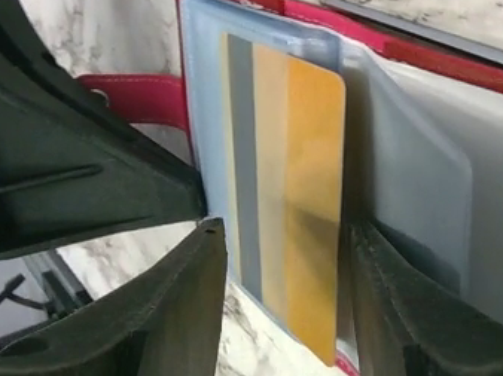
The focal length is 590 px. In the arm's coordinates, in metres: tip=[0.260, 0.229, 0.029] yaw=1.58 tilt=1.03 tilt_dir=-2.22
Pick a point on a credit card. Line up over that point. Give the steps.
Credit card: pixel (296, 140)
Spot straight below the gripper: (309, 225)
Gap right in the picture: about -0.003 m
Gap up in the picture: about 0.022 m
Picture right, in the arm's axes = (cos(yaw), sin(yaw)) = (cos(1.58), sin(1.58)) = (-0.009, 1.000)
Picture up, in the arm's axes = (-sin(yaw), cos(yaw)) = (-1.000, -0.009)
Move = gap right * picture right + gap up * picture up = -0.003 * (-0.009, 1.000) + 0.022 * (-1.000, -0.009) = (-0.022, -0.003) m
Target = tip + move = (0.260, 0.229) + (-0.022, -0.003) = (0.238, 0.226) m
Distance to move = sqrt((-0.022)^2 + (-0.003)^2) = 0.022 m
Lined up to begin with (within 0.02 m)? 0.022 >= 0.02, so no
